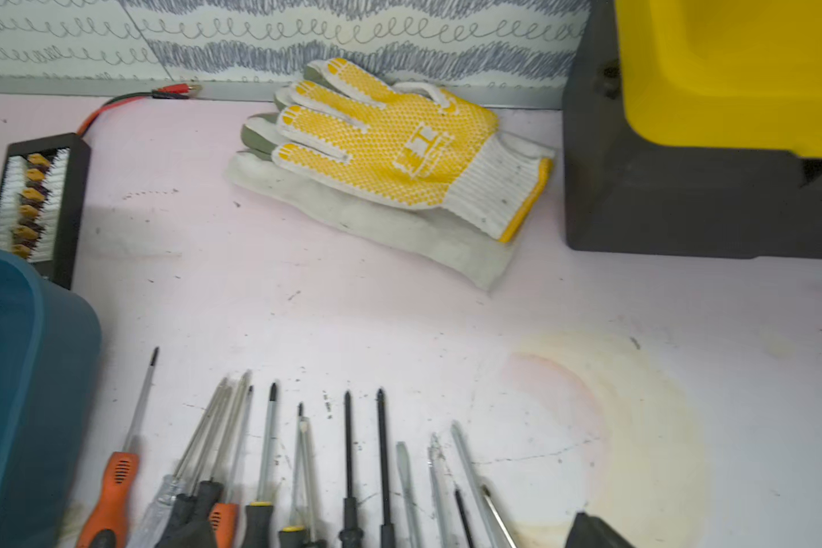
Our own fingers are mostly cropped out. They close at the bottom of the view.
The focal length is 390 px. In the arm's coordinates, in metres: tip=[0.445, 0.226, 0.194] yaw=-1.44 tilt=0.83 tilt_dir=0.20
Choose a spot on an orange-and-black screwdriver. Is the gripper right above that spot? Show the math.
Orange-and-black screwdriver: pixel (107, 521)
Going straight down, the gripper lands at: (409, 506)
Offset right in the image ~ -0.198 m
Offset up in the image ~ -0.010 m
Image right, in the arm's axes = (cos(yaw), sin(yaw)) = (cos(-1.44), sin(-1.44)) = (0.130, -0.991)
Image up, in the arm's axes = (-sin(yaw), cos(yaw)) = (0.991, 0.130)
Move = offset right * image right + offset up * image up = -0.198 * (0.130, -0.991) + (-0.010) * (0.991, 0.130) = (-0.036, 0.195) m
New position = tip + move = (0.445, 0.226) + (-0.036, 0.195) = (0.409, 0.421) m
Length of the move = sqrt((-0.036)**2 + 0.195**2) = 0.198 m
Lined up (within 0.02 m)? 0.198 >= 0.02, so no
